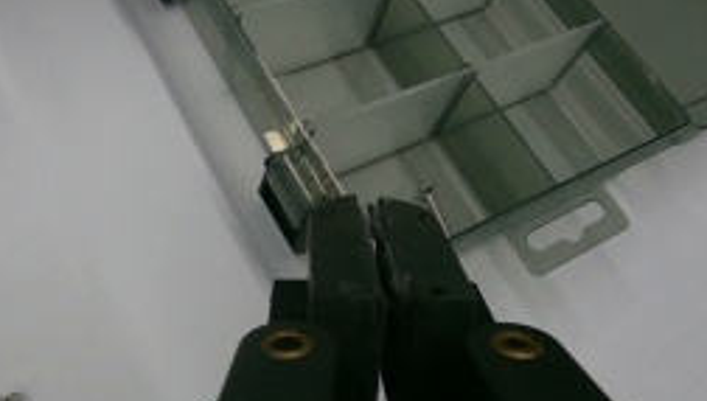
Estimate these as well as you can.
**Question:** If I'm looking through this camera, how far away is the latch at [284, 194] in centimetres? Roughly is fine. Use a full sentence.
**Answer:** Relative to the camera, the latch at [284, 194] sits at a depth of 19 centimetres.

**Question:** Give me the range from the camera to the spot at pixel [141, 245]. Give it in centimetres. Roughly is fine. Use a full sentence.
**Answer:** The estimated depth of the spot at pixel [141, 245] from the camera is 20 centimetres.

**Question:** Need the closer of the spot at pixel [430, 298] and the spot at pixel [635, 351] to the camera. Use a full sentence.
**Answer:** For the spot at pixel [430, 298] versus the spot at pixel [635, 351], closer to the camera is the spot at pixel [430, 298].

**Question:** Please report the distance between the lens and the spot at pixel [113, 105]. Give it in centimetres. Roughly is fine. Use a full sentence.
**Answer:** In this image, the depth of the spot at pixel [113, 105] is roughly 22 centimetres.

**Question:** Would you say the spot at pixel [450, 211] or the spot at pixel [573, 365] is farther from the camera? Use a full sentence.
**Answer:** Looking at the spot at pixel [450, 211] and the spot at pixel [573, 365], the one further back is the spot at pixel [450, 211].

